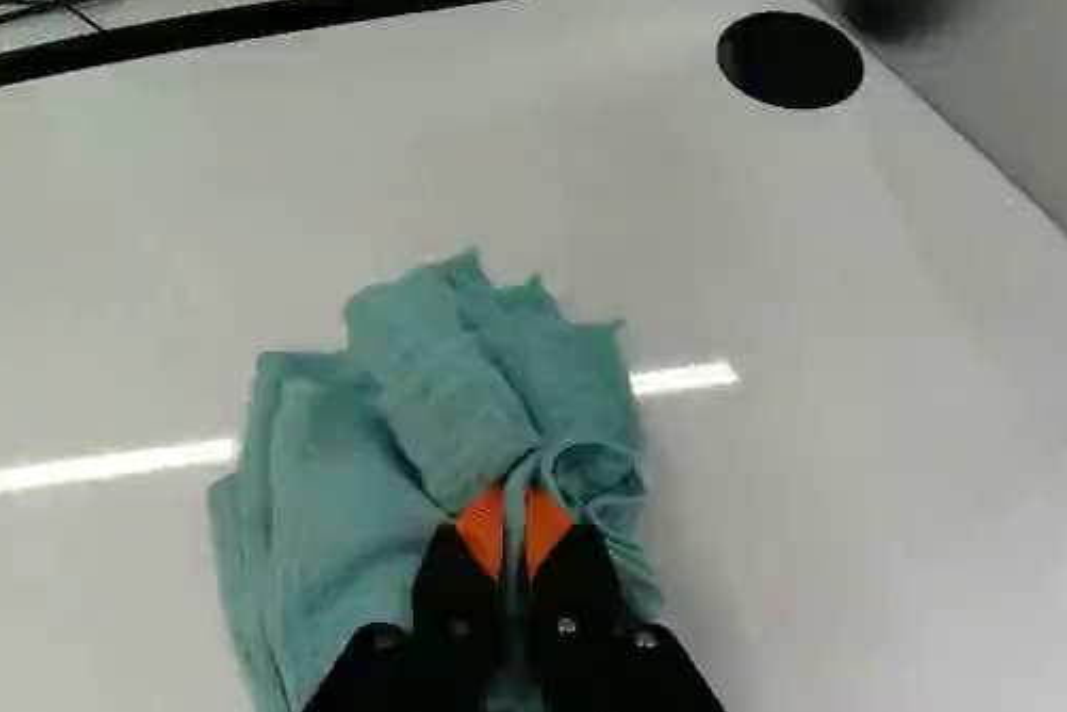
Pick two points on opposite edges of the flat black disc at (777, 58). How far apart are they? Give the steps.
Physical size ≈ 9.2 cm
Opposite edges: (715, 52), (864, 68)
Apparent size = √((864 − 715)² + (68 − 52)²) = 150 px
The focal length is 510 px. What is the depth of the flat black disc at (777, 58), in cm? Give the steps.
Depth = focal length × physical size / apparent size = 510 × 9.2 / 150 = 31.3 cm
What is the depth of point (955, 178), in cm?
27.8
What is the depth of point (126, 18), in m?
0.34
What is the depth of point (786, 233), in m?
0.27
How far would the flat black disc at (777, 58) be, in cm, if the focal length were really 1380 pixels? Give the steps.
Depth = focal length × physical size / apparent size = 1380 × 9.2 / 150 = 84.6 cm
